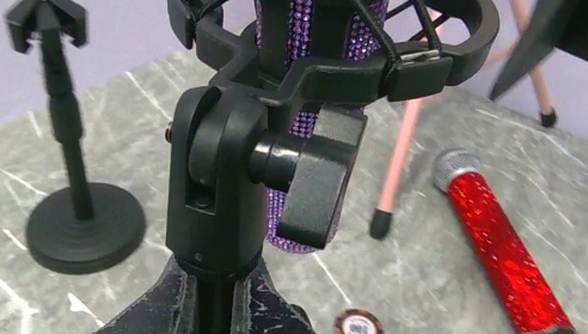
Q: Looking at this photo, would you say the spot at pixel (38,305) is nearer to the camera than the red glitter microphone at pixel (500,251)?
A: yes
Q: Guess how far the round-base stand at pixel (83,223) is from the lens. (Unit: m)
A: Looks like 0.457 m.
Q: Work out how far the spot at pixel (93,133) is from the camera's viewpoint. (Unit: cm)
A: Maybe 59.4 cm.
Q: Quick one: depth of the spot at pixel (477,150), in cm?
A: Close to 65.6 cm.
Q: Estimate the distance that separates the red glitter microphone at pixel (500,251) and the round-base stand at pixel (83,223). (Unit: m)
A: That's roughly 0.377 m.
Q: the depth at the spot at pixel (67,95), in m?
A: Maybe 0.382 m.
